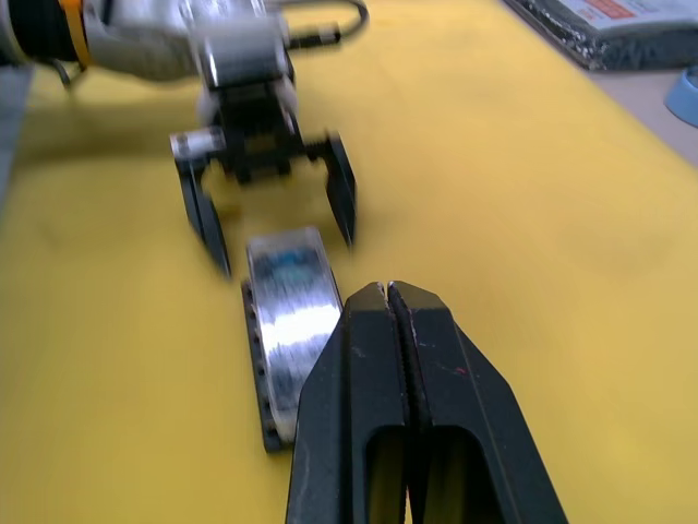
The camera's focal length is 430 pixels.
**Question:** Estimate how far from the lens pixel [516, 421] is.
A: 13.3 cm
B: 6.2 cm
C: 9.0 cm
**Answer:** B: 6.2 cm

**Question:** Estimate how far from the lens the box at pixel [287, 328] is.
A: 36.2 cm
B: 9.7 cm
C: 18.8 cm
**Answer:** C: 18.8 cm

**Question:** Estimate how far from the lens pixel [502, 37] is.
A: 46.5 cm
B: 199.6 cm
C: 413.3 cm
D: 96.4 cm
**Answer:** A: 46.5 cm

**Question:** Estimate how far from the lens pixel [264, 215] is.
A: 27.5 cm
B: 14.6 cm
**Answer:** A: 27.5 cm

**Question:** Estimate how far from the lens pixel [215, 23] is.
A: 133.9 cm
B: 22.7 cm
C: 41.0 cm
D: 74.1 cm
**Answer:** B: 22.7 cm

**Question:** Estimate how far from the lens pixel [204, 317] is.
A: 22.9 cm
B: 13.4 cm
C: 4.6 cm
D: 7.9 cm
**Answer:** A: 22.9 cm

